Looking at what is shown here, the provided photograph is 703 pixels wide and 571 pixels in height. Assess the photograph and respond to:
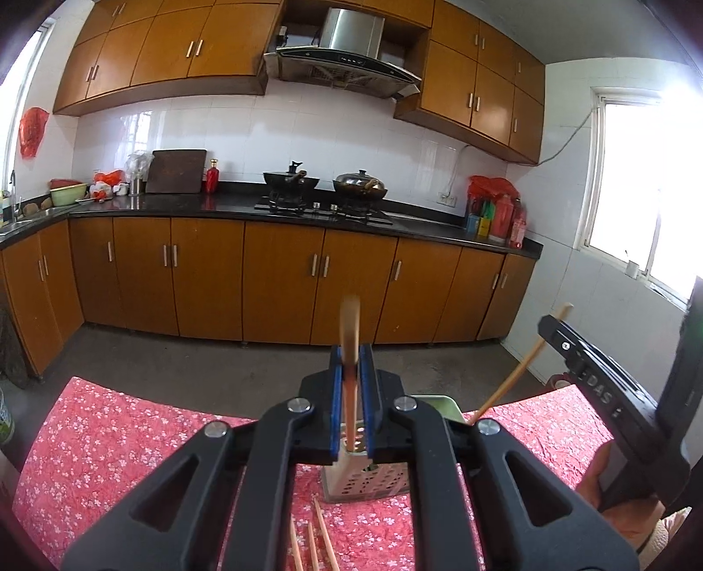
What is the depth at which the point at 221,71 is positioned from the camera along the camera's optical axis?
0.949 metres

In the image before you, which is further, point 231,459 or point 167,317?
point 167,317

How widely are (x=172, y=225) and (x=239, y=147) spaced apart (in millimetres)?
739

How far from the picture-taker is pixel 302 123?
4.908ft

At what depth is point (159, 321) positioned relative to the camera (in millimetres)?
1225

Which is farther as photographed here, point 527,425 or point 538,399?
point 538,399

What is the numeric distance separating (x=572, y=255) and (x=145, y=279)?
257.5 cm

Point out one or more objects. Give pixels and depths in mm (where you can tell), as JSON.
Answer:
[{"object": "chopstick", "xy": [350, 334]}, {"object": "metal holder", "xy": [374, 483], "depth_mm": 241}, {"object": "tablecloth", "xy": [110, 439]}]

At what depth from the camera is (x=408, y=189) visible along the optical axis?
1.832m

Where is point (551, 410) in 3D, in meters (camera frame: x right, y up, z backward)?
(0.462, -0.284, -0.446)

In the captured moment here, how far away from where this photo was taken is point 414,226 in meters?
1.540

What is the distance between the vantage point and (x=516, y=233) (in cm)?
163.3

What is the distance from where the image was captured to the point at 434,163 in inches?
70.50

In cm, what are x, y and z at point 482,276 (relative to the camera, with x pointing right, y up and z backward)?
(83.9, 6.4, -158.1)

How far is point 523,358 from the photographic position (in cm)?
171.2

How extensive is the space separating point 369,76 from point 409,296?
4.279 feet

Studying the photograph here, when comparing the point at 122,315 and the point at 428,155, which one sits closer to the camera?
the point at 122,315

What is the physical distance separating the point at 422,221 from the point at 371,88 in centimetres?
98.2
